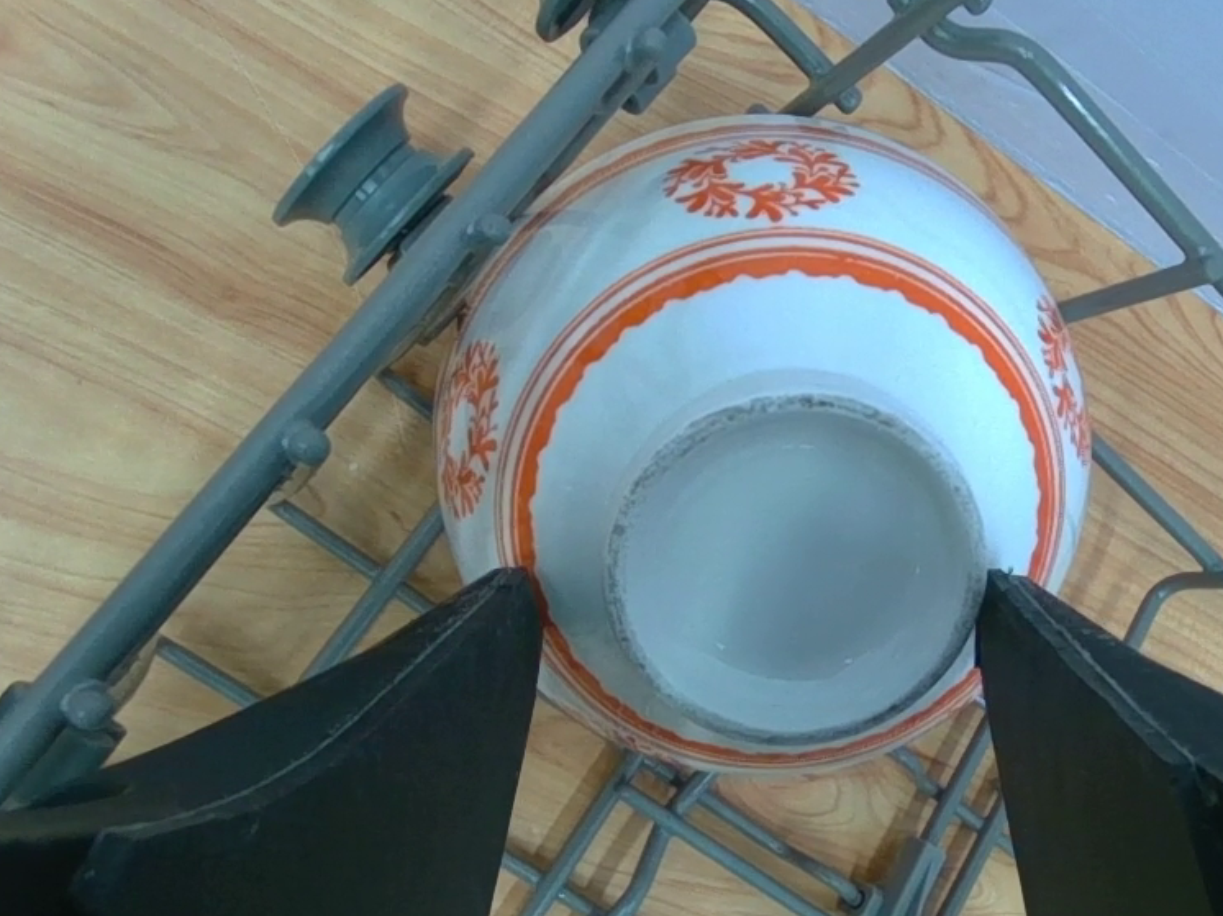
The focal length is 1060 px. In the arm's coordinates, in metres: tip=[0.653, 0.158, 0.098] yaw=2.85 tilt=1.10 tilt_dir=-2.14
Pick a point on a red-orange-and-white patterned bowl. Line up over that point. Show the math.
Red-orange-and-white patterned bowl: at (764, 412)
Where the gripper would land: (758, 597)
Offset right in the image ≈ -0.010 m
Offset up in the image ≈ 0.021 m
Image right, in the arm's axes = (cos(yaw), sin(yaw)) = (cos(2.85), sin(2.85)) = (-0.958, 0.287)
Image up, in the arm's axes = (-sin(yaw), cos(yaw)) = (-0.287, -0.958)
Move = offset right × image right + offset up × image up = -0.010 × (-0.958, 0.287) + 0.021 × (-0.287, -0.958) = (0.004, -0.023) m
New position = tip + move = (0.653, 0.158) + (0.004, -0.023) = (0.657, 0.135) m
Distance to move = √(0.004² + (-0.023)²) = 0.023 m
Lined up to begin with (within 0.02 m)? 0.023 ≥ 0.02, so no
